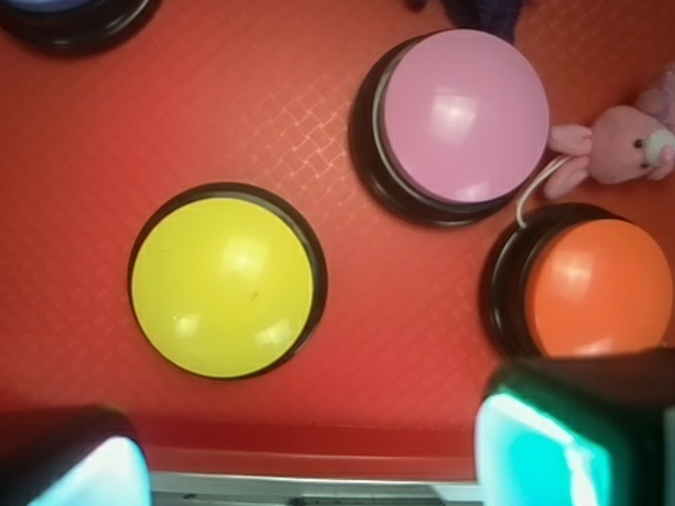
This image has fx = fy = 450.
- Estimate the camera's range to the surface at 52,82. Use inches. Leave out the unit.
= 7.5
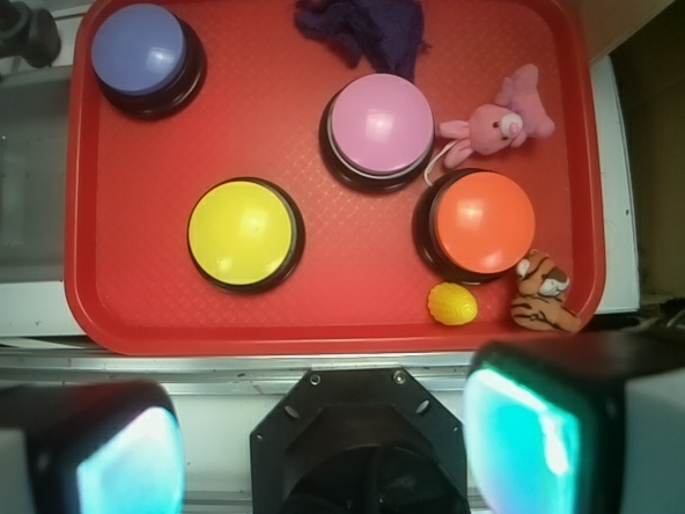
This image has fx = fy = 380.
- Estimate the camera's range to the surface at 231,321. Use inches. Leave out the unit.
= 10.9
